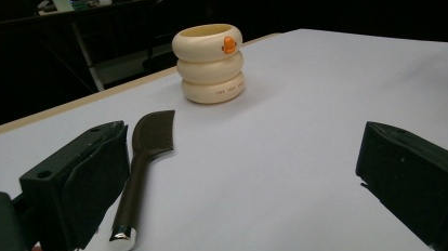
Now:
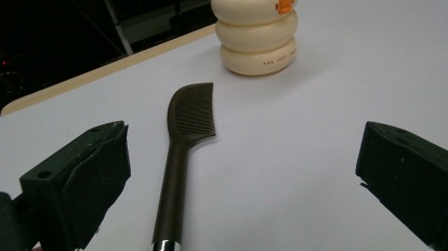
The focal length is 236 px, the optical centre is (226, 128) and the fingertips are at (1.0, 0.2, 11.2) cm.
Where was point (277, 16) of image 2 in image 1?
[224, 55]
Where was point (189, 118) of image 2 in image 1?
[152, 137]
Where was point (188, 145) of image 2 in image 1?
[149, 158]
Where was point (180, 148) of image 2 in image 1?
[141, 160]
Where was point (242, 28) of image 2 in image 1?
[198, 65]
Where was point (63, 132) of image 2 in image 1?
[32, 155]
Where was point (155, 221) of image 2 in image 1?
[115, 214]
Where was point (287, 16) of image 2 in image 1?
[233, 56]
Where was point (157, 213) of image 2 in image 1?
[117, 208]
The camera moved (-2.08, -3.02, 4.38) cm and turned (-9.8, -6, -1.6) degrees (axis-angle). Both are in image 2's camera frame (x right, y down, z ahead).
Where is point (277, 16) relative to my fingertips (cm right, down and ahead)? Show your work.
Match in image 1: (224, 55)
Lens distortion: small
With the camera's turn undone = (224, 55) rotated by (9.8, 6, 1.6) degrees = (252, 8)
Disparity in x = 252 − 277 = -25 px
Pixels from centre = 252 − 226 = 26 px
Depth = (focal length × move right − pixels from centre × move ahead) / disparity = (236 × (-2.08) − 26 × 4.38) / (-25) = (-490.88 − 113.88) / (-25) = -604.76 / (-25) = 24.2 cm
Right of the camera = (x − centre x) × depth / focal length = (277 − 226) × 24.2 / 236 = 5.2 cm
Down from the camera = (y − centre y) × depth / focal length = (16 − 128) × 24.2 / 236 = -11.5 cm
From the fingertips = (right, down, depth) − fingertips = (5.2, -11.5, 24.2) − (1.0, 0.2, 11.2) = (4.2, -11.7, 13.0) cm
Between the fingers? no
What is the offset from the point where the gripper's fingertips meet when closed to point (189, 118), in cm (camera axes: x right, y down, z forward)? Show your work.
Match in image 1: (152, 137)
Lens distortion: small
With the camera's turn undone = (152, 137) rotated by (9.8, 6, 1.6) degrees = (178, 95)
Disparity in y = 95 − 118 = -23 px
Pixels from centre = 95 − 128 = -33 px
Depth = (focal length × move down − pixels from centre × move ahead) / disparity = (236 × (-3.02) − (-33) × 4.38) / (-23) = (-712.72 − (-144.54)) / (-23) = -568.18 / (-23) = 24.7 cm
Right of the camera = (x − centre x) × depth / focal length = (189 − 226) × 24.7 / 236 = -3.9 cm
Down from the camera = (y − centre y) × depth / focal length = (118 − 128) × 24.7 / 236 = -1.0 cm
From the fingertips = (right, down, depth) − fingertips = (-3.9, -1.0, 24.7) − (1.0, 0.2, 11.2) = (-4.9, -1.2, 13.5) cm
Between the fingers? no
